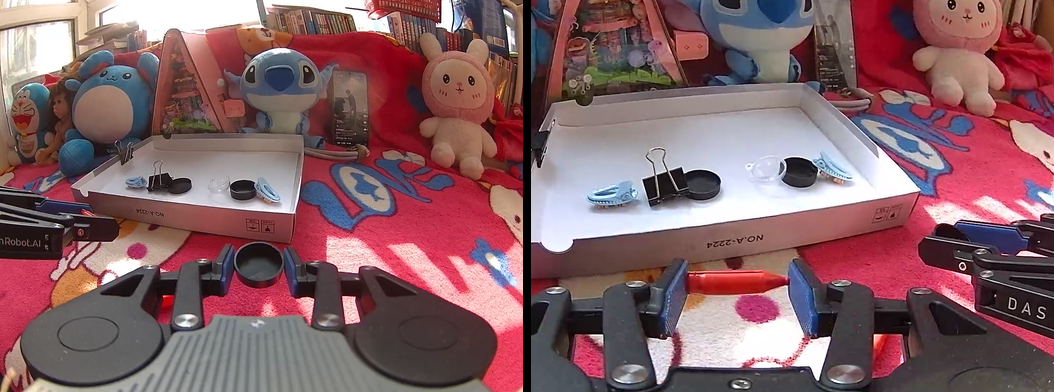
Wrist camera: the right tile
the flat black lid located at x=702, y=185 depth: 30.2 cm
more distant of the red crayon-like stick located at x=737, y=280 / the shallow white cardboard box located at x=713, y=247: the shallow white cardboard box
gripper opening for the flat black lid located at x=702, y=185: 2.7 cm
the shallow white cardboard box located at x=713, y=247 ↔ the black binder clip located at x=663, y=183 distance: 7.7 cm
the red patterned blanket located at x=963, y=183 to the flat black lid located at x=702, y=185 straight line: 27.6 cm
